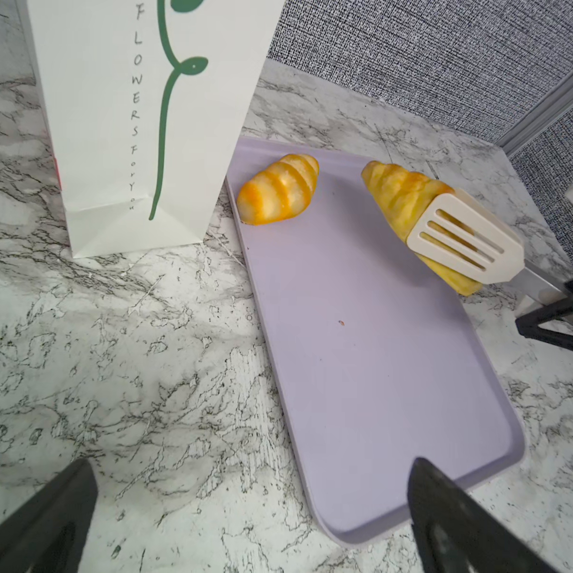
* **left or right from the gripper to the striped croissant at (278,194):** right
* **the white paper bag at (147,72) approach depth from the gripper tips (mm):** 129
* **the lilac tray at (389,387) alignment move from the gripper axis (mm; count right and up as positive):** 137, -125
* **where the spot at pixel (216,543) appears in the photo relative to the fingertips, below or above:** below
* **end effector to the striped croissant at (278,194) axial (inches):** 10.6
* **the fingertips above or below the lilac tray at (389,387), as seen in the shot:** below
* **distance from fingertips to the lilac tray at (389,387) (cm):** 25.4
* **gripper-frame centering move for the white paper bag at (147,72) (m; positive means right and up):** -0.048, 0.108
